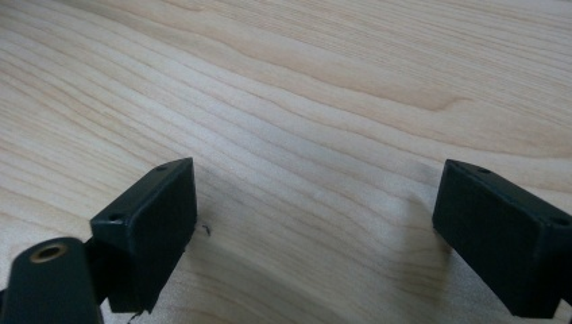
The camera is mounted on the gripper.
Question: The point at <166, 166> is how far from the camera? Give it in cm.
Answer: about 8.4 cm

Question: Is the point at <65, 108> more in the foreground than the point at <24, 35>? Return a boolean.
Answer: true

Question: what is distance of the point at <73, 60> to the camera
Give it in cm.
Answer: about 13.7 cm

